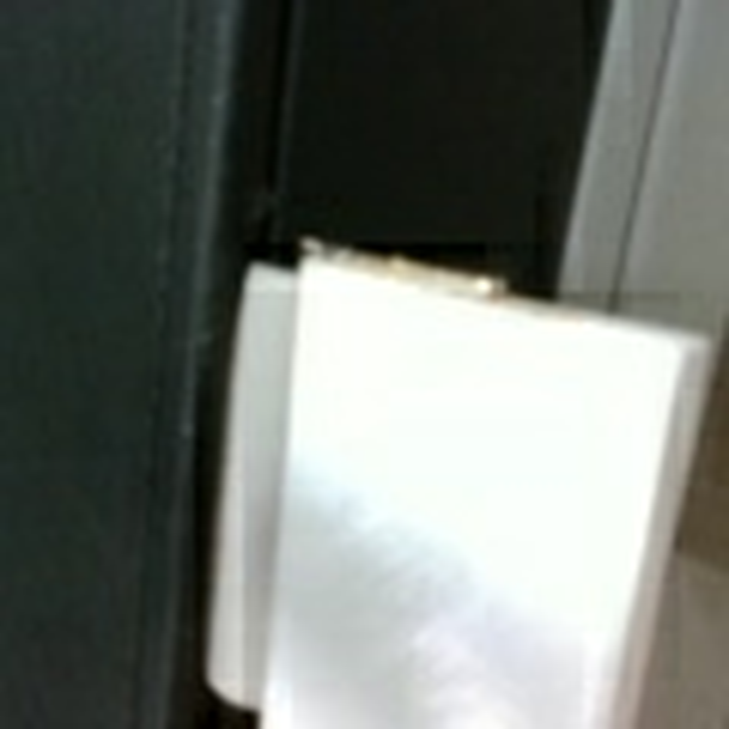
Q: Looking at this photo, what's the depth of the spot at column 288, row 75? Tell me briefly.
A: Somewhere near 0.077 metres.
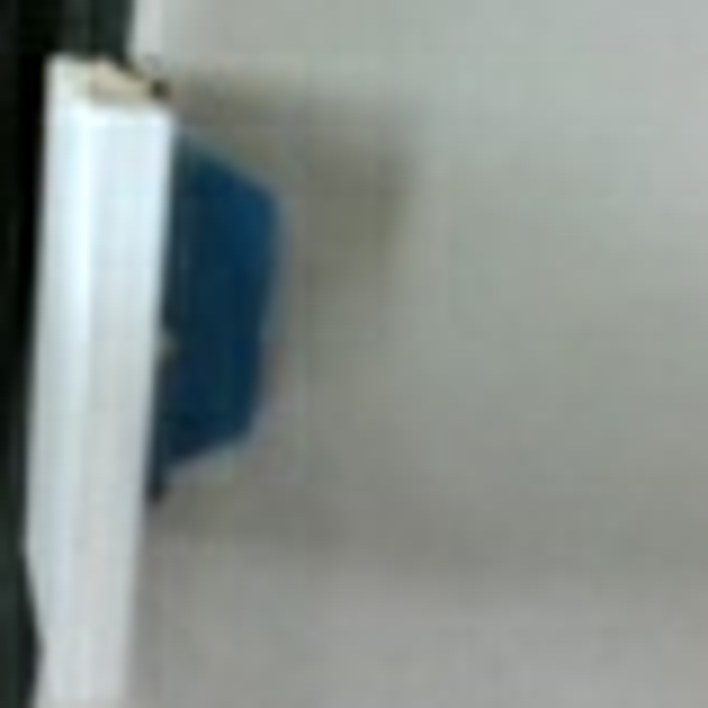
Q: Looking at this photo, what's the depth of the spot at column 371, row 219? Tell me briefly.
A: Somewhere near 0.128 metres.
